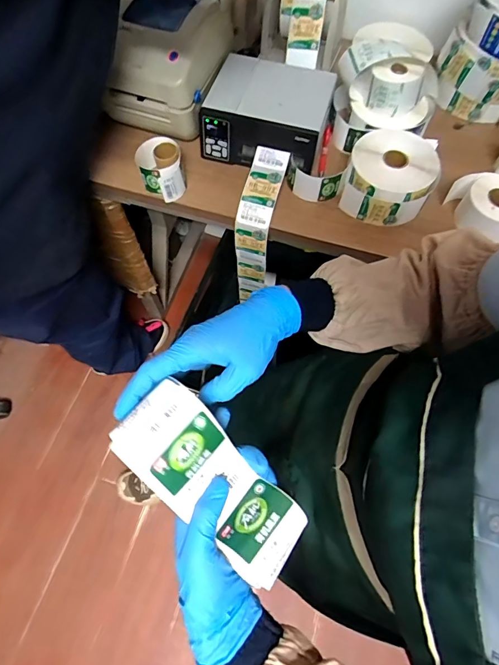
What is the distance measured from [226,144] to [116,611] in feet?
4.30

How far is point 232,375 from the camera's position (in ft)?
1.15

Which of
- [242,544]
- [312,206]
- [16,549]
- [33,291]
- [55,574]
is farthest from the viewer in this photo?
[16,549]

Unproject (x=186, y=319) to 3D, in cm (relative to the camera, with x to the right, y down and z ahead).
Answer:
(-19.0, -4.2, 119.5)

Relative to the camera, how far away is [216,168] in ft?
2.51

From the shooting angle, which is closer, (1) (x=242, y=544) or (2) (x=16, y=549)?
(1) (x=242, y=544)

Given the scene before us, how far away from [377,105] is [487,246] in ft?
1.53

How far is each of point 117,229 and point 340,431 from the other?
2.358 feet

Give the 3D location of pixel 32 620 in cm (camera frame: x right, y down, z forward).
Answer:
(-60.3, 79.5, 114.4)

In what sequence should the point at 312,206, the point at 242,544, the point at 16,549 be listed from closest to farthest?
the point at 242,544 → the point at 312,206 → the point at 16,549

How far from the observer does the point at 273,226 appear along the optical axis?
27.82 inches

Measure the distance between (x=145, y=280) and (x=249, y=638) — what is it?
38.03 inches

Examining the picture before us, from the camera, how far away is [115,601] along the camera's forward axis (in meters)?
1.21

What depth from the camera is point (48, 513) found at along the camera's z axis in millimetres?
1391

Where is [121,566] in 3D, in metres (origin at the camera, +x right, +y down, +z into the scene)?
(-0.390, 0.711, 1.247)

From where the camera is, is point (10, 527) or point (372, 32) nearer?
point (372, 32)

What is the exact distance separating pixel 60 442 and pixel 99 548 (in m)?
0.39

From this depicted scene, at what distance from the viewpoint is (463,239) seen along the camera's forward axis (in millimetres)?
385

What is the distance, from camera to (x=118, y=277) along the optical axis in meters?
1.17

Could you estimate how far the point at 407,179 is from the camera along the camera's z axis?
653 mm

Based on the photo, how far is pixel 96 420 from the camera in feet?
4.76

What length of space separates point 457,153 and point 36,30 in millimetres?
718

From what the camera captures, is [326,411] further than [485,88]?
No
